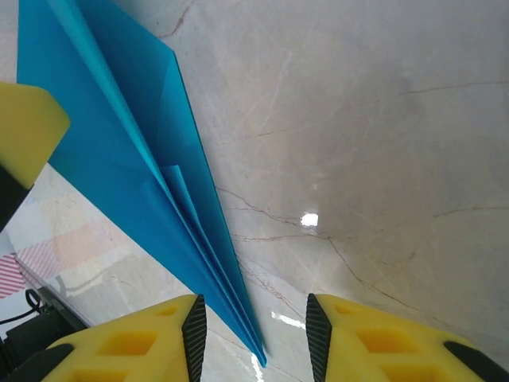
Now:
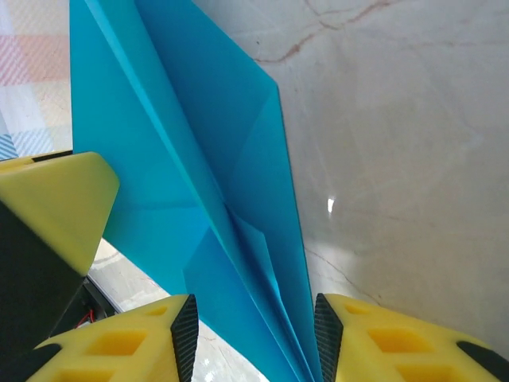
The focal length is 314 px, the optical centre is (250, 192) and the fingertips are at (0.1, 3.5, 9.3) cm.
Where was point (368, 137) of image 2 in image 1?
[234, 74]
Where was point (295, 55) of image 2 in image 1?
[181, 26]
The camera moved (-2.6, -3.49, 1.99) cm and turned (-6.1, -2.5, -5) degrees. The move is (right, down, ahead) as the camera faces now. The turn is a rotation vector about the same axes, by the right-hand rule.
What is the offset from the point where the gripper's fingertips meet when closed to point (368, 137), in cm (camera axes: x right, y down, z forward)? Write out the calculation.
In image 1: (234, 74)
Lens distortion: small
Corrected for the turn = (234, 74) rotated by (6.1, 2.5, 5) degrees = (260, 34)
Parallax in x = 260 − 368 = -108 px
Pixels from centre = 260 − 250 = 10 px
Depth = (focal length × move right − pixels from centre × move ahead) ÷ parallax = (314 × (-2.6) − 10 × 1.99) ÷ (-108) = (-816.4 − 19.9) ÷ (-108) = -836.3 ÷ (-108) = 7.7 cm
Right of the camera = (x − centre x) × depth ÷ focal length = (368 − 250) × 7.7 ÷ 314 = 2.9 cm
Down from the camera = (y − centre y) × depth ÷ focal length = (137 − 192) × 7.7 ÷ 314 = -1.3 cm
Offset = (right, down, depth) − fingertips = (2.9, -1.3, 7.7) − (0.1, 3.5, 9.3) = (2.8, -4.8, -1.6) cm
Between the fingers? no
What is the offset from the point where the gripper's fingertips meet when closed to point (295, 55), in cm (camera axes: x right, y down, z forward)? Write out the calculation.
In image 1: (181, 26)
Lens distortion: small
Corrected for the turn = (181, 26) rotated by (6.1, 2.5, 5) degrees = (208, -23)
Parallax in x = 208 − 295 = -87 px
Pixels from centre = 208 − 250 = -42 px
Depth = (focal length × move right − pixels from centre × move ahead) ÷ parallax = (314 × (-2.6) − (-42) × 1.99) ÷ (-87) = (-816.4 − (-83.58)) ÷ (-87) = -732.82 ÷ (-87) = 8.4 cm
Right of the camera = (x − centre x) × depth ÷ focal length = (295 − 250) × 8.4 ÷ 314 = 1.2 cm
Down from the camera = (y − centre y) × depth ÷ focal length = (55 − 192) × 8.4 ÷ 314 = -3.7 cm
Offset = (right, down, depth) − fingertips = (1.2, -3.7, 8.4) − (0.1, 3.5, 9.3) = (1.1, -7.2, -0.9) cm
Between the fingers? no
